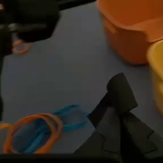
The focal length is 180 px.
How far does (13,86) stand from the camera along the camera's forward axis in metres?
0.329

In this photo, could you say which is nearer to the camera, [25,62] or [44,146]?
[44,146]

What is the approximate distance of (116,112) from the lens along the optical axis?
95 mm

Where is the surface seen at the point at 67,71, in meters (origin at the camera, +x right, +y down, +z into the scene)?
(-0.024, -0.018, 0.332)

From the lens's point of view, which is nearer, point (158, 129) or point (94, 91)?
point (158, 129)

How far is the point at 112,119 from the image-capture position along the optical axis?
87mm

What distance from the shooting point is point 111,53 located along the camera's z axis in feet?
1.131

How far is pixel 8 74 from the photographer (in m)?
0.356

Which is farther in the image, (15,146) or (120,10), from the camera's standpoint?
(120,10)

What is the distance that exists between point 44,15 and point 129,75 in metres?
0.173

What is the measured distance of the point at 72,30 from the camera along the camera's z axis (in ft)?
1.420

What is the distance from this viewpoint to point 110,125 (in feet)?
0.257

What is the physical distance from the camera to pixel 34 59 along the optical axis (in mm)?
375

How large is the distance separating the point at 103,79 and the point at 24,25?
0.154 m

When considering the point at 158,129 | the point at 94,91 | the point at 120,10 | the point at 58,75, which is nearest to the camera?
the point at 158,129

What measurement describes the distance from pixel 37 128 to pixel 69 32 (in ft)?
0.826

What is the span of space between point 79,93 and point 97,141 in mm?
224

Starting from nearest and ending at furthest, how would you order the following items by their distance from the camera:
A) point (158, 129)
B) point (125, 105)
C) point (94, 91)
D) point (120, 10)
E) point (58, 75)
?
point (125, 105)
point (158, 129)
point (94, 91)
point (58, 75)
point (120, 10)

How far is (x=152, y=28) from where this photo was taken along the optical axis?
0.380m

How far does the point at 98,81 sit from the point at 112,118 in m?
0.213

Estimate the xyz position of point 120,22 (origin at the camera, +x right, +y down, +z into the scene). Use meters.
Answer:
(0.082, -0.124, 0.380)

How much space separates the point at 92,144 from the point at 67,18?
453 mm

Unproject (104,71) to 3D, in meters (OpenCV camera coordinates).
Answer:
(0.040, -0.018, 0.314)
